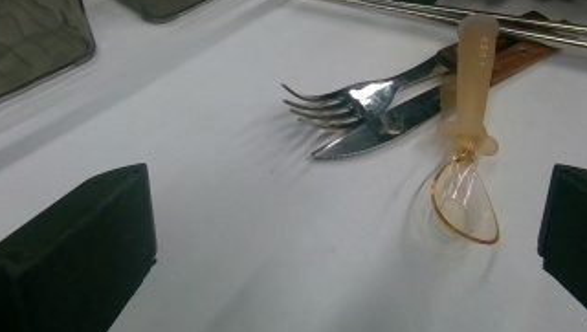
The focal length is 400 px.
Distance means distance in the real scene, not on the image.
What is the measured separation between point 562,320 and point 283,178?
0.369 ft

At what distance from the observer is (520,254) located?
0.151 meters

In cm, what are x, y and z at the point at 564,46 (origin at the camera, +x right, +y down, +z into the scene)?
(16.5, -7.3, 23.1)

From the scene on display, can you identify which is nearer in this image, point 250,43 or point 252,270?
point 252,270

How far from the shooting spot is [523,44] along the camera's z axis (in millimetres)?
220

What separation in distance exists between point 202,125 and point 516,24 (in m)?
0.192

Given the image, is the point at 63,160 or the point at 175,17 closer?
the point at 63,160

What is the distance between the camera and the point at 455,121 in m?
0.169

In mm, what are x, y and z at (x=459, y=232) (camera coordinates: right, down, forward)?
(62, 25, 147)

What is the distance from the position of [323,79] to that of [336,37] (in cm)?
3.8

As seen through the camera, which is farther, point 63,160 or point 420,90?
point 420,90

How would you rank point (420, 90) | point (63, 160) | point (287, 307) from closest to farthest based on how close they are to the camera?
point (287, 307) → point (63, 160) → point (420, 90)

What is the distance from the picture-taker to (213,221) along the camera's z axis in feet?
0.479

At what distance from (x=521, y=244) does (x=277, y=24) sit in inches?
6.38

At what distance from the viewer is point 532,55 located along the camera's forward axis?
0.217 m

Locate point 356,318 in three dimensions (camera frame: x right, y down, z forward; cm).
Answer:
(2.1, 5.0, 13.1)

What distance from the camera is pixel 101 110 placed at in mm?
170

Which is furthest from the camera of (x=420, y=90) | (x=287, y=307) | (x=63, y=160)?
(x=420, y=90)

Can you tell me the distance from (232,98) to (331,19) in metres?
0.088

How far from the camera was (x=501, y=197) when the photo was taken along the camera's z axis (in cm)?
16.6

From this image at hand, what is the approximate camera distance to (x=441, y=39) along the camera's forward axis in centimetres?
23.0

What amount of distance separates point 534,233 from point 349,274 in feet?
0.264

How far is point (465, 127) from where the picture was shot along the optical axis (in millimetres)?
167
